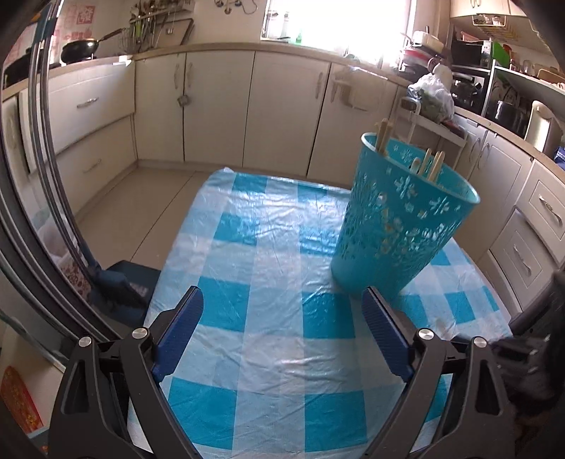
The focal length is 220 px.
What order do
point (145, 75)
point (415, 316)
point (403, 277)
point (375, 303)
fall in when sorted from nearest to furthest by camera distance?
point (375, 303) → point (403, 277) → point (415, 316) → point (145, 75)

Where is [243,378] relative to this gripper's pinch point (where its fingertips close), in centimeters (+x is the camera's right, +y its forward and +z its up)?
(-3.1, 1.9, -9.0)

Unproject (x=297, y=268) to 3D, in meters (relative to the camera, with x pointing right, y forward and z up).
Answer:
(0.020, 0.256, -0.046)

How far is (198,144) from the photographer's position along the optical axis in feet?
3.686

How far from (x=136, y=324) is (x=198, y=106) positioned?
1.055m

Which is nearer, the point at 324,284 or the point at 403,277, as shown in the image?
the point at 403,277

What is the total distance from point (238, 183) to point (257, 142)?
33.29 inches

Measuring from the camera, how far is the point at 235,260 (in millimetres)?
249

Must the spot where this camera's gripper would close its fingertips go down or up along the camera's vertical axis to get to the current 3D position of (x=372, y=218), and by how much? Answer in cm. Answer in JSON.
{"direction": "up", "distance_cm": 4.5}

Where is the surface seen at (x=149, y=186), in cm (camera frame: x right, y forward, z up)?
(-76.8, 108.2, 25.3)

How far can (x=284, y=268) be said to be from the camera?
252 millimetres

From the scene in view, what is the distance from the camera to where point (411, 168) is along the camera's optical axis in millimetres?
213

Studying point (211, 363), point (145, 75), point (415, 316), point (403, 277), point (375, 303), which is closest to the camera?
point (375, 303)

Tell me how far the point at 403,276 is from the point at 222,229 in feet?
0.742

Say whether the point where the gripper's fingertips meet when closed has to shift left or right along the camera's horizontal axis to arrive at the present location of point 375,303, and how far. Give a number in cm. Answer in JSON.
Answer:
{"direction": "right", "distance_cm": 4.6}

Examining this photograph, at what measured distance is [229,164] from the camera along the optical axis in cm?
120.7

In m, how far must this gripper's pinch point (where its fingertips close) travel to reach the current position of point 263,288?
0.102

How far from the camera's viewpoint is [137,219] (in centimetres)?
87.8

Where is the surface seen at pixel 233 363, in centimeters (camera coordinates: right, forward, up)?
(-4.1, 15.9, -11.6)

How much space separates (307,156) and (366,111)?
16.25 inches

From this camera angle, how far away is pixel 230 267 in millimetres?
239

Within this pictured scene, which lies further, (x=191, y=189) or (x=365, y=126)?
(x=191, y=189)

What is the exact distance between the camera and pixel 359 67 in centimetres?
72.7

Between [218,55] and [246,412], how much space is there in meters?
1.247

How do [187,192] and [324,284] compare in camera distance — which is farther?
[187,192]

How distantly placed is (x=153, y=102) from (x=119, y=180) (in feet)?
1.685

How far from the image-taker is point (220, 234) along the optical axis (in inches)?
10.81
